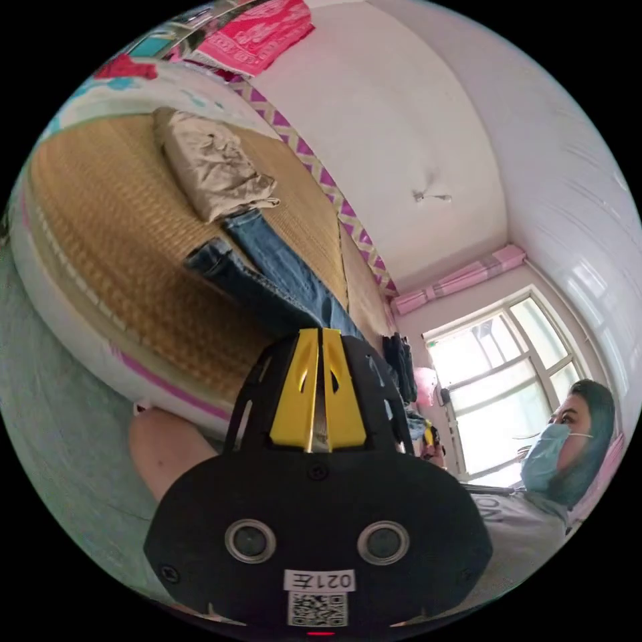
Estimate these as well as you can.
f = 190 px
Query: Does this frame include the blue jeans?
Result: Yes
